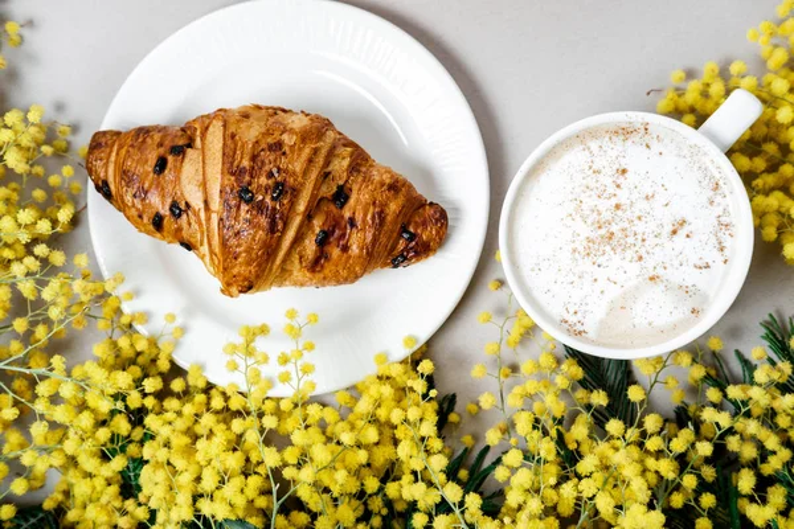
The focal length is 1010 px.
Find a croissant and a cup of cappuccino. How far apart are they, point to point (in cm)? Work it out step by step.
Croissant: at (266, 197), depth ≈ 41.3 cm
Cup of cappuccino: at (631, 230), depth ≈ 40.5 cm
Difference across the image ≈ 14.9 cm
Depth difference = 41.3 - 40.5 = 0.8 cm
Distance = √(difference across the image² + depth difference²) = √(14.9² + 0.8²) = 14.9 cm
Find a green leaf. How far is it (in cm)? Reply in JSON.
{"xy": [609, 384], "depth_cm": 44.7}
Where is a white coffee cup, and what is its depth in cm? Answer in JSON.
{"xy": [737, 196], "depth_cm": 40.1}
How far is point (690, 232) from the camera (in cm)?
40.6
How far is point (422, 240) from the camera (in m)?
0.44
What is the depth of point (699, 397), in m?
0.45
